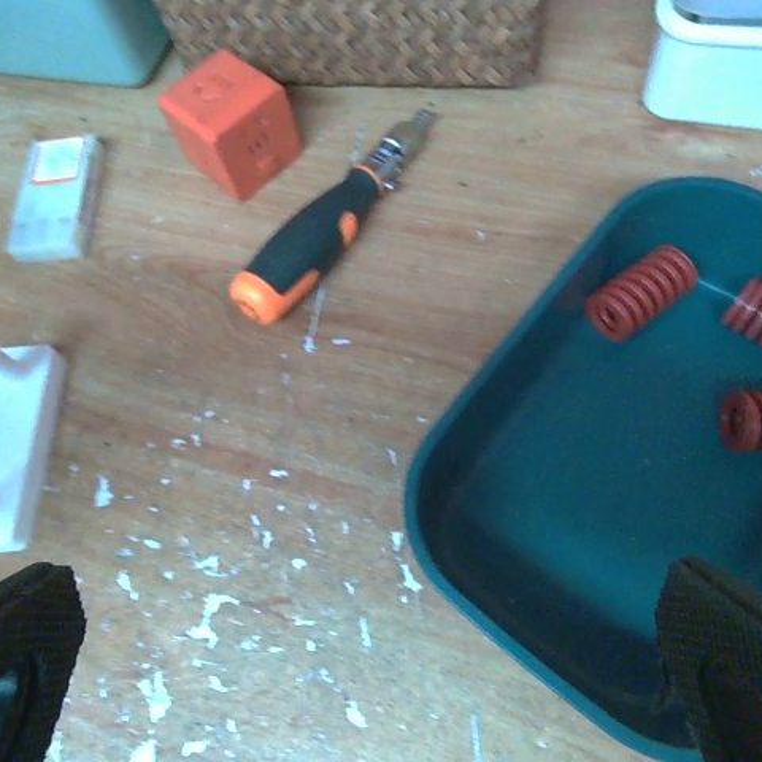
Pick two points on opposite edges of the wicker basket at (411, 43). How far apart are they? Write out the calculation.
True span ≈ 24.9 cm
Edge pixels: (175, 43), (537, 43)
Span in the image = 537 − 175 = 362 px
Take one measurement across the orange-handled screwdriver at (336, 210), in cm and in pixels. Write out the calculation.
True span ≈ 3.0 cm
Edge pixels: (322, 196), (358, 232)
Span in the image = √((358 − 322)² + (232 − 196)²) = 51 px
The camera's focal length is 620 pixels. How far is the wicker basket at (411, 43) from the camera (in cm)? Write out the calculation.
Distance = focal length × true span ÷ span in the image = 620 × 24.9 ÷ 362 = 42.6 cm
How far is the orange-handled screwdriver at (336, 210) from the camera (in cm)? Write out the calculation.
Distance = focal length × true span ÷ span in the image = 620 × 3.0 ÷ 51 = 36.5 cm
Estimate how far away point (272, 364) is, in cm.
36.4
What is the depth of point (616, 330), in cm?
32.9
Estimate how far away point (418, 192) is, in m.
0.40
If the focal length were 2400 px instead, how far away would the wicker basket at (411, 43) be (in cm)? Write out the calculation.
Distance = focal length × true span ÷ span in the image = 2400 × 24.9 ÷ 362 = 165.1 cm
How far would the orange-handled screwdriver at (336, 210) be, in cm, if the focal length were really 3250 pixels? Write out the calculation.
Distance = focal length × true span ÷ span in the image = 3250 × 3.0 ÷ 51 = 191.2 cm
